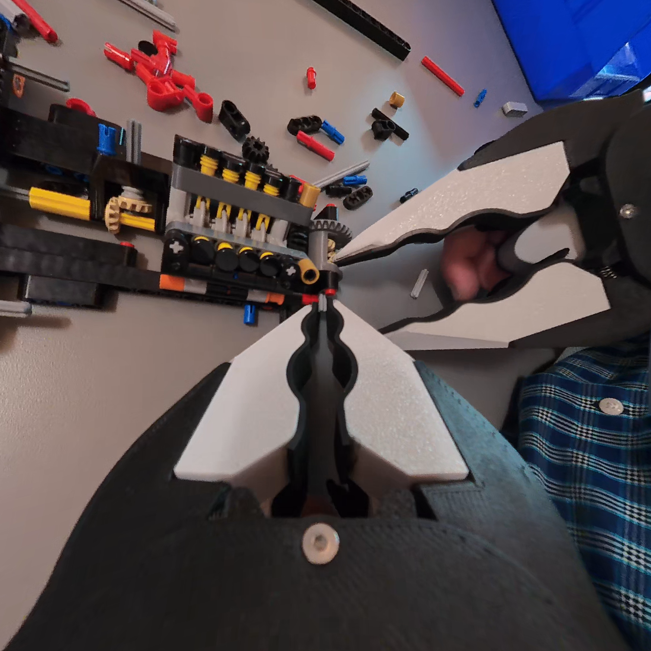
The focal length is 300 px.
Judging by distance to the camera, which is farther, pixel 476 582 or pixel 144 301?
pixel 144 301

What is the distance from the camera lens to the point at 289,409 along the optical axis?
0.255ft

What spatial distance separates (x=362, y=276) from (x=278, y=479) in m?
0.13

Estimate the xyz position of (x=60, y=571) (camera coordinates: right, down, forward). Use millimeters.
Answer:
(-44, 41, 48)

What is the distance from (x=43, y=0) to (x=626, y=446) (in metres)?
0.34

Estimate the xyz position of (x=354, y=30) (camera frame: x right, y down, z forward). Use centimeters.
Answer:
(2.1, -20.9, 22.0)

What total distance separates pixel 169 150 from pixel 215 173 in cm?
4.3

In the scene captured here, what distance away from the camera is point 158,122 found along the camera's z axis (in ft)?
0.45

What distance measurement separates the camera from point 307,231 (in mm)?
139

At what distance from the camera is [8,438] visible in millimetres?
92

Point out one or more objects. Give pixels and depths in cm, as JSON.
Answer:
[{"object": "long black beam", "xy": [345, 16], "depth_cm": 21.3}, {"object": "partly built lego chassis", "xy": [235, 225], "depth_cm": 12.1}]

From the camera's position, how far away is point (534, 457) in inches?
6.88

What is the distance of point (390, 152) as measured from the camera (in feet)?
0.69

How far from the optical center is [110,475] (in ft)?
0.20

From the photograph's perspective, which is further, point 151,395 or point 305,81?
point 305,81

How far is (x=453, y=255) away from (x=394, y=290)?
0.126 feet

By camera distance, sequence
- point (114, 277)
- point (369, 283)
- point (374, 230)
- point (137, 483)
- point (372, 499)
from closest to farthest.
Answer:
point (137, 483)
point (372, 499)
point (114, 277)
point (374, 230)
point (369, 283)

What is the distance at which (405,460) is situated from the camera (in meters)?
0.07
